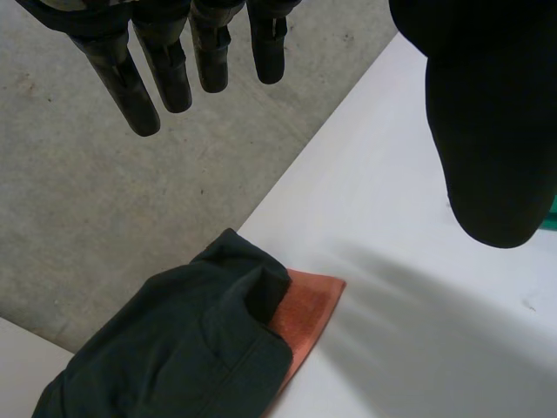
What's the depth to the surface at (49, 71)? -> Approx. 20.7 inches
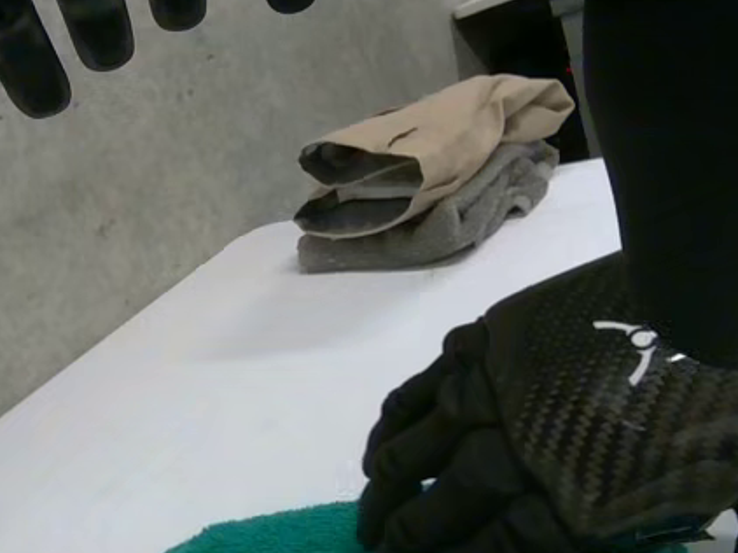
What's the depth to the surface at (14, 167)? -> Approx. 27.0 inches
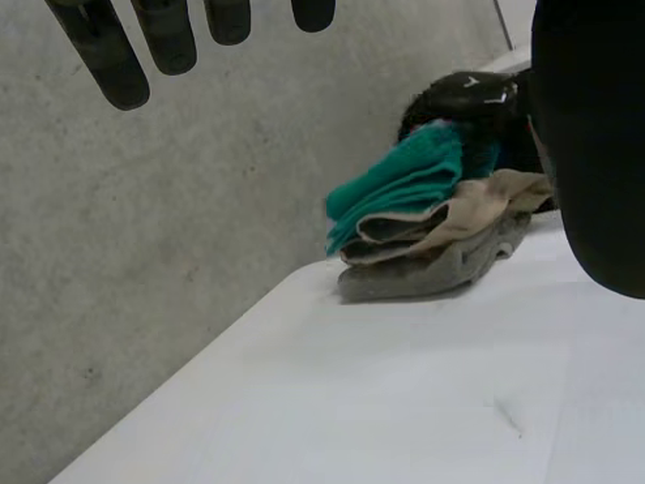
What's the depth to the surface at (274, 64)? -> Approx. 41.3 inches
